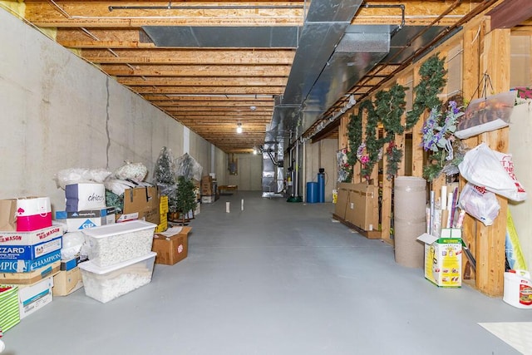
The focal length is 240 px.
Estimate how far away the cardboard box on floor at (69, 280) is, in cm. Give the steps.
Edge pixels: (53, 281), (82, 281)
True size ≈ 26.2 cm
Size in pixels = 82 - 53 = 29 px
Depth = focal length * true size / size in pixels = 240 * 26.2 / 29 = 216.8 cm
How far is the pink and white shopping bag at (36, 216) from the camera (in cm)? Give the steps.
Edge pixels: (15, 214), (51, 214)
True size ≈ 28.6 cm
Size in pixels = 51 - 15 = 36 px
Depth = focal length * true size / size in pixels = 240 * 28.6 / 36 = 190.7 cm
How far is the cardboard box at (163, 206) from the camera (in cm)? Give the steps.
Edge pixels: (163, 195), (163, 214)
True size ≈ 35.5 cm
Size in pixels = 214 - 195 = 19 px
Depth = focal length * true size / size in pixels = 240 * 35.5 / 19 = 448.4 cm
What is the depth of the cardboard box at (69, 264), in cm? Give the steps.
Edge pixels: (60, 267), (79, 262)
True size ≈ 17.8 cm
Size in pixels = sqrt((79 - 60)^2 + (267 - 262)^2) = 20 px
Depth = focal length * true size / size in pixels = 240 * 17.8 / 20 = 213.6 cm
